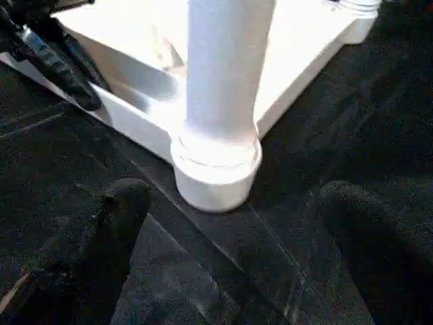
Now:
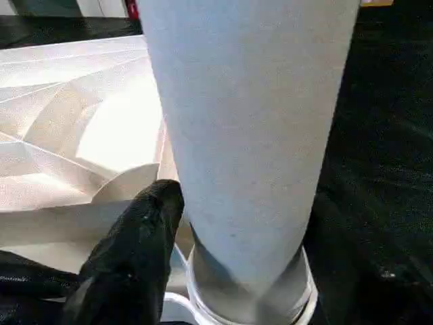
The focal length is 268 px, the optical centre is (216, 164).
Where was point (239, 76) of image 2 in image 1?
out of view
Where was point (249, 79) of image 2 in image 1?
out of view
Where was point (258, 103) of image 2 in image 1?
out of view
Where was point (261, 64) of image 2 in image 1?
out of view
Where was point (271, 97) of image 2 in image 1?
out of view
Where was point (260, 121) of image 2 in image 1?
out of view
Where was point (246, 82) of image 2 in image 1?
out of view
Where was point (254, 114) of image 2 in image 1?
out of view
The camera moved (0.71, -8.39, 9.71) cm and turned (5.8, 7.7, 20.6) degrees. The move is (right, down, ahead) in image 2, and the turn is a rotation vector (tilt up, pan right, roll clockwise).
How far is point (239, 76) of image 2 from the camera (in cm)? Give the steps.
In image 1: out of view, so can't triangulate
Estimated depth ≈ 4.7 cm
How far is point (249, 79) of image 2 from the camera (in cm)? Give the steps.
In image 1: out of view, so can't triangulate
Estimated depth ≈ 4.8 cm
